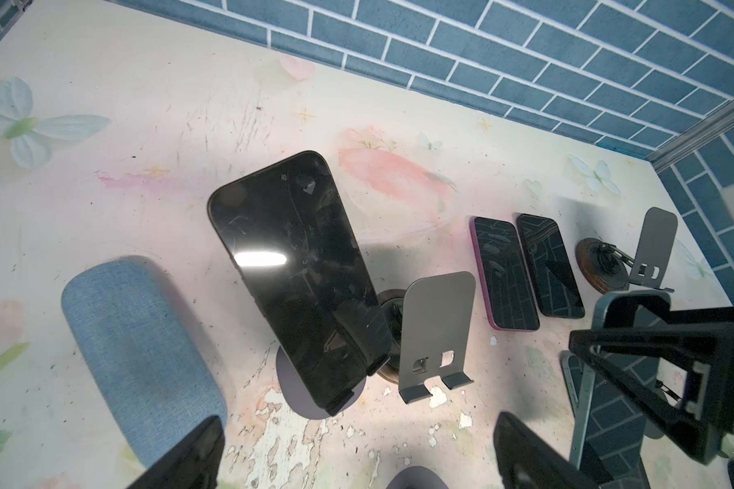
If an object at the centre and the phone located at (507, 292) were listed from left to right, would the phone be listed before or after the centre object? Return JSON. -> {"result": "after"}
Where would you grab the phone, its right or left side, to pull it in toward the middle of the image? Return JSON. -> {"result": "left"}
